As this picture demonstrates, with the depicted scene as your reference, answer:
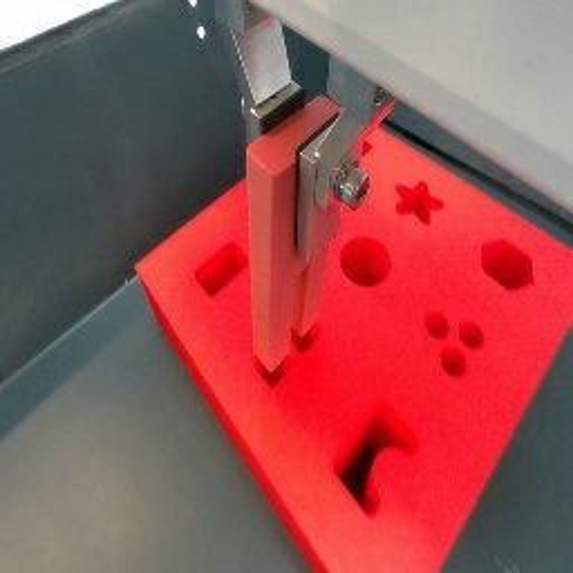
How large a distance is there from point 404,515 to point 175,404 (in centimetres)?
16.2

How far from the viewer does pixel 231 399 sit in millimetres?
200

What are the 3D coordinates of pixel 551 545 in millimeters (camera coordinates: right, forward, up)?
(155, 199, -111)

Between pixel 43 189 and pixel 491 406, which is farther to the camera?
pixel 43 189

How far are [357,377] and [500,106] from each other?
0.503 feet

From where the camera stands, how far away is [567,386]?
24.4 centimetres

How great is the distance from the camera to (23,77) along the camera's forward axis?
0.752 ft

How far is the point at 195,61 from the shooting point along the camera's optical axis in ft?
0.990

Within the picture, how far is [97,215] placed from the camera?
28.2 cm

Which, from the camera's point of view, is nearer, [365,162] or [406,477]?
[406,477]

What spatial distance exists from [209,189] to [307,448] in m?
0.227

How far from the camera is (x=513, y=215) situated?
25.7cm

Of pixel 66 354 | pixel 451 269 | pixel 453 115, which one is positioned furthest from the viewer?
pixel 66 354

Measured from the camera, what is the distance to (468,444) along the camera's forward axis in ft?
0.588

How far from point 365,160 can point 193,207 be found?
164 mm

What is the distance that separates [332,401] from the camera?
0.640ft

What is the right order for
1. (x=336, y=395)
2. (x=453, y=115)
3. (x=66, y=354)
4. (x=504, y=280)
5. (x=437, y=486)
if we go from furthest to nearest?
(x=66, y=354), (x=504, y=280), (x=336, y=395), (x=437, y=486), (x=453, y=115)

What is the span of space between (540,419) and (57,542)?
12.51 inches

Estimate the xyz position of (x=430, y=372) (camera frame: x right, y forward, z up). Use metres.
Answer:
(0.087, 0.200, -0.037)

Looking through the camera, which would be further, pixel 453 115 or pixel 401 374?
pixel 401 374

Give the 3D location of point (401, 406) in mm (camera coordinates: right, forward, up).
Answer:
(67, 192, -50)

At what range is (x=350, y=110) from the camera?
0.336ft

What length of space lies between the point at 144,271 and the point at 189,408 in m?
0.081
